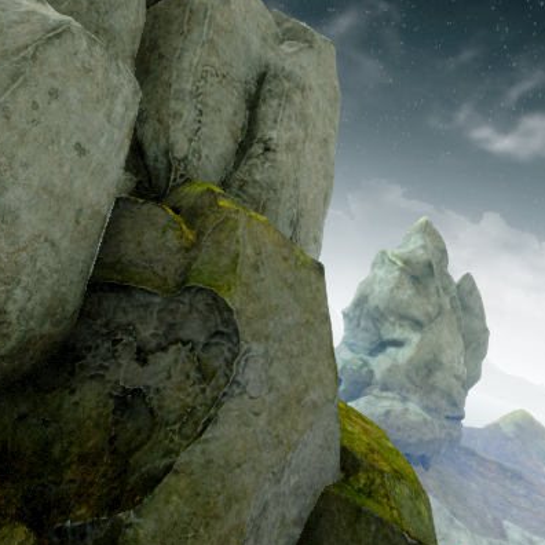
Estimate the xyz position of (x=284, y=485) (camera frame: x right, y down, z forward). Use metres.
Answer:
(0.20, 3.59, 7.93)

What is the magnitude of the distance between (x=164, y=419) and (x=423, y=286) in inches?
2177

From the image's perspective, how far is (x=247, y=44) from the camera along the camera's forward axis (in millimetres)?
12261

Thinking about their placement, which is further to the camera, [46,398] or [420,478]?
[420,478]

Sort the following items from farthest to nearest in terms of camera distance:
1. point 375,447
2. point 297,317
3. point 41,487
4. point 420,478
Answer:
point 420,478
point 375,447
point 297,317
point 41,487

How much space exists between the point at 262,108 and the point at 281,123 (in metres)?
0.72

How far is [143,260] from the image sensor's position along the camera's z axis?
808 centimetres

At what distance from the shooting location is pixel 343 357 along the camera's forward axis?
56.2 meters

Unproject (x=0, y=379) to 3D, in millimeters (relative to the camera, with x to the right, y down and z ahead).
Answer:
(-4043, 1553, 6697)

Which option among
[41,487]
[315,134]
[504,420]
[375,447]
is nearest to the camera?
[41,487]

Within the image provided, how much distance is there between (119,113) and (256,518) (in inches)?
269

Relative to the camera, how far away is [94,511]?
20.5ft

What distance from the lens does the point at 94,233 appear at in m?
7.25

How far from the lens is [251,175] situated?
12.4 meters

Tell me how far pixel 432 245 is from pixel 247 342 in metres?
59.6

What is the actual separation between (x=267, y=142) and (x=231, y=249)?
5.36m

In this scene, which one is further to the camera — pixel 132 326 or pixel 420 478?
pixel 420 478

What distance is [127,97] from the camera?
703 centimetres

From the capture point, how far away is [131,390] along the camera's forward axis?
751cm

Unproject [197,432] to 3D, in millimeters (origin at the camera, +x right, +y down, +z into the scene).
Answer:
(-1172, 2465, 7147)

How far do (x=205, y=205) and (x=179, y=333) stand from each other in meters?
2.94

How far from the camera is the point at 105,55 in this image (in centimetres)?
637

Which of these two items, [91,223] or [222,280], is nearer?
[91,223]
